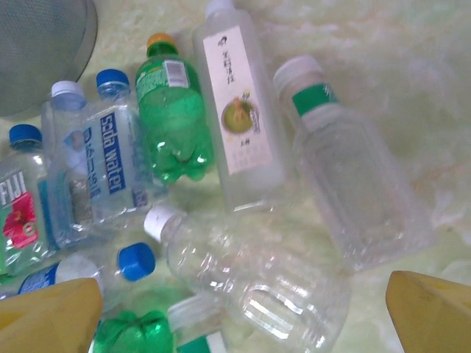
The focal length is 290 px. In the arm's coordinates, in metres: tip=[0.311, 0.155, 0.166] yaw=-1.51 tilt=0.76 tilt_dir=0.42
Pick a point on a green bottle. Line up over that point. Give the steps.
Green bottle: at (177, 139)
Where the gripper would land: (294, 270)
Offset right in the picture: about -0.084 m
Offset up in the picture: about 0.102 m
Picture right, in the arm's axes = (cos(yaw), sin(yaw)) = (cos(-1.51), sin(-1.51)) = (0.061, -0.998)
Picture up, in the arm's axes = (-sin(yaw), cos(yaw)) = (0.998, 0.061)
Move = offset right * picture right + offset up * picture up = -0.084 * (0.061, -0.998) + 0.102 * (0.998, 0.061) = (0.097, 0.090) m
New position = tip + move = (0.311, 0.155) + (0.097, 0.090) = (0.408, 0.245) m
Distance to move = sqrt(0.097^2 + 0.090^2) = 0.132 m
Lined up already (within 0.02 m)? 0.132 >= 0.02, so no
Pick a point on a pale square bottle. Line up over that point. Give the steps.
Pale square bottle: at (377, 220)
Where the gripper would land: (294, 270)
Offset right in the picture: about 0.054 m
Offset up in the picture: about 0.030 m
Picture right, in the arm's axes = (cos(yaw), sin(yaw)) = (cos(-1.51), sin(-1.51)) = (0.061, -0.998)
Picture up, in the arm's axes = (-sin(yaw), cos(yaw)) = (0.998, 0.061)
Move = offset right * picture right + offset up * picture up = 0.054 * (0.061, -0.998) + 0.030 * (0.998, 0.061) = (0.033, -0.052) m
New position = tip + move = (0.311, 0.155) + (0.033, -0.052) = (0.344, 0.103) m
Distance to move = sqrt(0.033^2 + (-0.052)^2) = 0.062 m
Lined up already (within 0.02 m)? 0.062 >= 0.02, so no
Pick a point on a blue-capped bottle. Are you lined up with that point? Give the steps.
Blue-capped bottle: at (120, 179)
Where the gripper would land: (294, 270)
Offset right in the picture: about -0.137 m
Offset up in the picture: about 0.073 m
Picture right, in the arm's axes = (cos(yaw), sin(yaw)) = (cos(-1.51), sin(-1.51)) = (0.061, -0.998)
Picture up, in the arm's axes = (-sin(yaw), cos(yaw)) = (0.998, 0.061)
Move = offset right * picture right + offset up * picture up = -0.137 * (0.061, -0.998) + 0.073 * (0.998, 0.061) = (0.064, 0.141) m
New position = tip + move = (0.311, 0.155) + (0.064, 0.141) = (0.375, 0.296) m
Distance to move = sqrt(0.064^2 + 0.141^2) = 0.155 m
Lined up (within 0.02 m)? 0.155 >= 0.02, so no
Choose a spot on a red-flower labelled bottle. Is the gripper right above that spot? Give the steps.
Red-flower labelled bottle: at (26, 239)
Where the gripper would land: (294, 270)
Offset right in the picture: about -0.242 m
Offset up in the picture: about 0.028 m
Picture right, in the arm's axes = (cos(yaw), sin(yaw)) = (cos(-1.51), sin(-1.51)) = (0.061, -0.998)
Picture up, in the arm's axes = (-sin(yaw), cos(yaw)) = (0.998, 0.061)
Move = offset right * picture right + offset up * picture up = -0.242 * (0.061, -0.998) + 0.028 * (0.998, 0.061) = (0.013, 0.243) m
New position = tip + move = (0.311, 0.155) + (0.013, 0.243) = (0.324, 0.398) m
Distance to move = sqrt(0.013^2 + 0.243^2) = 0.243 m
Lined up (within 0.02 m)? 0.243 >= 0.02, so no
